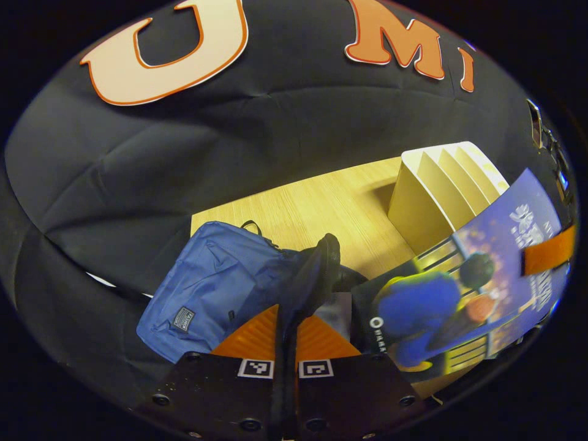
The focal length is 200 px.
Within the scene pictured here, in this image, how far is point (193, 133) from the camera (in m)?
0.328

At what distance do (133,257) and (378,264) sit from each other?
721 mm

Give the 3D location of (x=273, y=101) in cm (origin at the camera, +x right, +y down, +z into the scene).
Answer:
(-3.6, -26.7, 32.0)

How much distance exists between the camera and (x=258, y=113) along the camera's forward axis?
33.6cm

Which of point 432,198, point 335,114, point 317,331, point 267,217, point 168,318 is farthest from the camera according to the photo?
point 267,217

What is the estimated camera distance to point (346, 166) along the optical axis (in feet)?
2.017

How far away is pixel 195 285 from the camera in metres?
0.286

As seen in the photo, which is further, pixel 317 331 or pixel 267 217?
pixel 267 217

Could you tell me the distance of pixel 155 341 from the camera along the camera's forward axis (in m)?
0.205

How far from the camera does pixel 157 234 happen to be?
1.666 feet

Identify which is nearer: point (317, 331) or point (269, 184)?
point (317, 331)

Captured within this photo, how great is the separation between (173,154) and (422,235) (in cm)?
57.6

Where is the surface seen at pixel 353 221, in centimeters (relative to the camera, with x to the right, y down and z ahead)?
(15.7, 0.2, 49.6)

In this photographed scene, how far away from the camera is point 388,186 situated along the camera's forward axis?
0.566 m

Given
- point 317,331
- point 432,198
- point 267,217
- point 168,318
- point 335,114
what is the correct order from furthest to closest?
point 267,217 → point 335,114 → point 432,198 → point 168,318 → point 317,331

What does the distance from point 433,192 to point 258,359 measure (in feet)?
1.642

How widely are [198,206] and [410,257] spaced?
60.7cm

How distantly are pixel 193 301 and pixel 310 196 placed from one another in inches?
17.15

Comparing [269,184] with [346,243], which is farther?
[269,184]

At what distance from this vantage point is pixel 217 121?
12.72 inches

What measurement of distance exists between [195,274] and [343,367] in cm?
31.2

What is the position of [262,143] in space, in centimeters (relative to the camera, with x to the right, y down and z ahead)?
(-7.0, -20.2, 41.6)

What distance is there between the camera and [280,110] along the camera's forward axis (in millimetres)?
344
